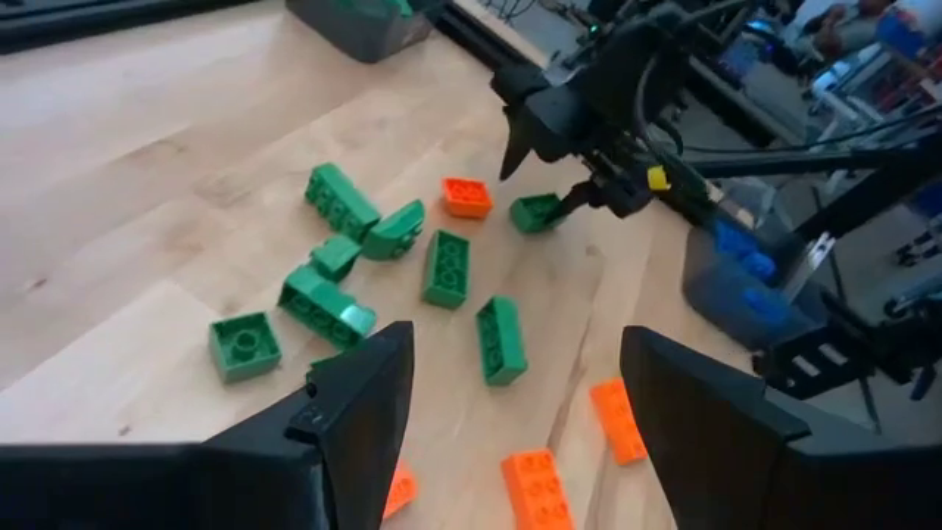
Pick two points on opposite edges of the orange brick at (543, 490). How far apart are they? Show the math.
True size ≈ 3.5 cm
Edges: (511, 500), (561, 486)
Size in pixels = √((561 − 511)² + (500 − 486)²) = 52 px
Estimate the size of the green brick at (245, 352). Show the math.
True size ≈ 3.7 cm
Edges: (236, 318), (252, 376)
Size in pixels = √((252 − 236)² + (376 − 318)²) = 60 px
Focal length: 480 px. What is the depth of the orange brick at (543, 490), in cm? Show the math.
Depth = focal length × true size / size in pixels = 480 × 3.5 / 52 = 32.3 cm
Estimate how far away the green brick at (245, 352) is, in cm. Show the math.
Depth = focal length × true size / size in pixels = 480 × 3.7 / 60 = 29.6 cm
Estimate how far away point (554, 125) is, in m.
0.384
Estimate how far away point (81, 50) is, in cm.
37.5
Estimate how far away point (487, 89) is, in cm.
65.9
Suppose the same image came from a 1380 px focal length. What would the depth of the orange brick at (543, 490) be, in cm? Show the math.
Depth = focal length × true size / size in pixels = 1380 × 3.5 / 52 = 92.9 cm
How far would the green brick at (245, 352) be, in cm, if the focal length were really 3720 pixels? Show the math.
Depth = focal length × true size / size in pixels = 3720 × 3.7 / 60 = 229.4 cm
